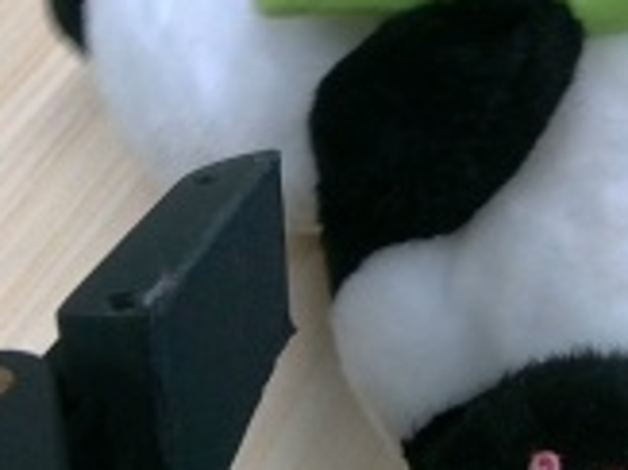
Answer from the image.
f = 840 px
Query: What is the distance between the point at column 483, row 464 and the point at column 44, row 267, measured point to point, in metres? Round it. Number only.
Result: 0.18
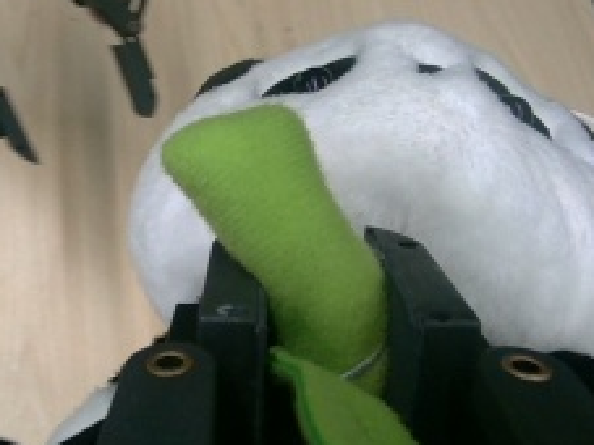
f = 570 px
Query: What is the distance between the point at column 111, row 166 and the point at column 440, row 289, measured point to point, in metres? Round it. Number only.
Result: 0.37
